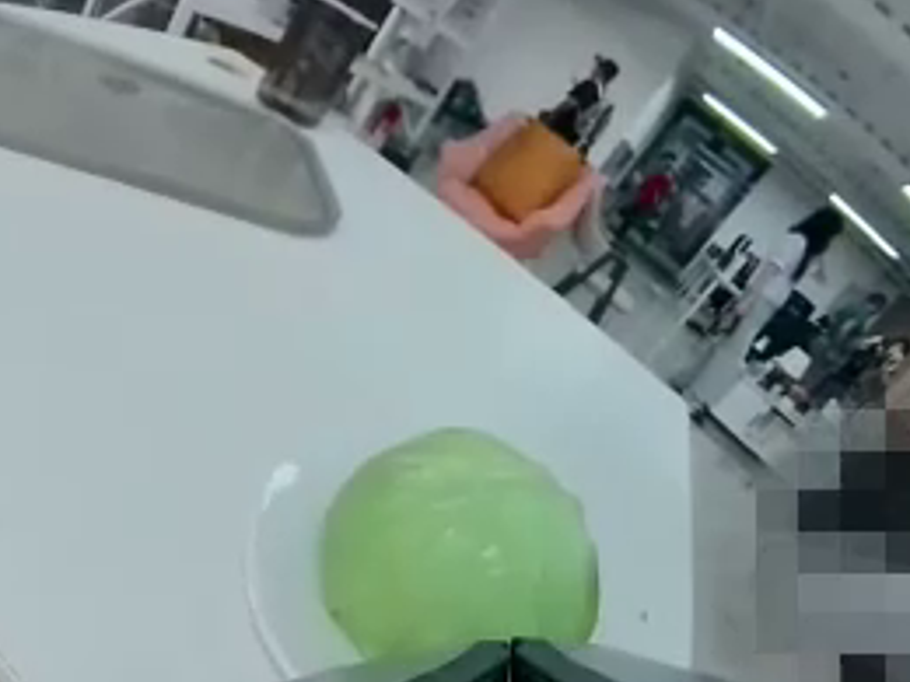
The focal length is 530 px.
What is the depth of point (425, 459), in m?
0.166
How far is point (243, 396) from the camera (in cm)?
21.4
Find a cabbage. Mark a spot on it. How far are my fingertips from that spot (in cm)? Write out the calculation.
Where the fingertips would meet: at (544, 620), depth ≈ 11.0 cm
Cabbage: at (449, 540), depth ≈ 14.7 cm
Forward = object depth - fingertip depth = 14.7 - 11.0 = 3.7 cm
Right of the fingertips ≈ -2.5 cm
Down from the fingertips ≈ -0.7 cm
Distance = √(forward² + right² + down²) = √(3.7² + (-2.5)² + (-0.7)²) = 4.5 cm
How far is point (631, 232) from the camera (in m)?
5.014
